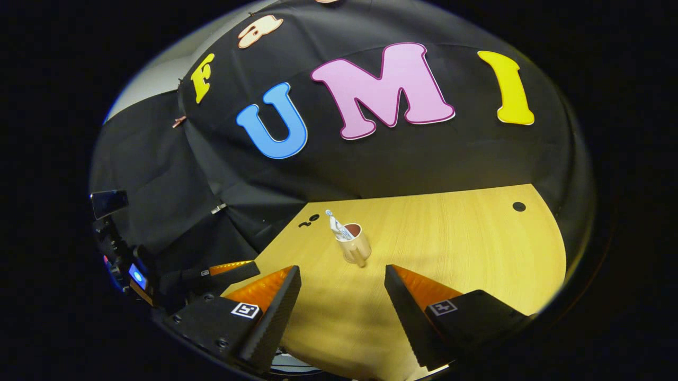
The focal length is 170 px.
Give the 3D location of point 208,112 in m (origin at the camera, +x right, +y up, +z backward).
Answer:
(-0.655, 0.469, -0.557)

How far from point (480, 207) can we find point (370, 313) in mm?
500

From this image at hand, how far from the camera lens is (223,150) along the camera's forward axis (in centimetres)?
71.6

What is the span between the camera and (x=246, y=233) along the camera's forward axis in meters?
0.965

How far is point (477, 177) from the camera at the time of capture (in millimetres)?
463

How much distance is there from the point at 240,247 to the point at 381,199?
0.904m

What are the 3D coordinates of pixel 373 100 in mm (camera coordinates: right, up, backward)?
(97, 309, -415)

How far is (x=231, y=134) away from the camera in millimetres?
631

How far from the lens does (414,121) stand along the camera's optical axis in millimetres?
421

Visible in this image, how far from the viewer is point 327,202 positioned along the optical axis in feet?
2.974

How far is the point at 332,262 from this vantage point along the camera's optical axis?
51.2 cm

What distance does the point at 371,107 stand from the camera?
43.3 centimetres

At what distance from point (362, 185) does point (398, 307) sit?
0.616m

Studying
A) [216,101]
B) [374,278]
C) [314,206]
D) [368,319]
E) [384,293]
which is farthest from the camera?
[314,206]

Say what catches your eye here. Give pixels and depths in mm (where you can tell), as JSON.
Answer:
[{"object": "toothpaste", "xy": [338, 227]}, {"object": "desktop", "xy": [466, 254], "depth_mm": 327}]

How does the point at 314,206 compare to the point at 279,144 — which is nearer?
the point at 279,144

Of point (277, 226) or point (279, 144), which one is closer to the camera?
point (279, 144)

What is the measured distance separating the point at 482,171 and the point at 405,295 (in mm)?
599
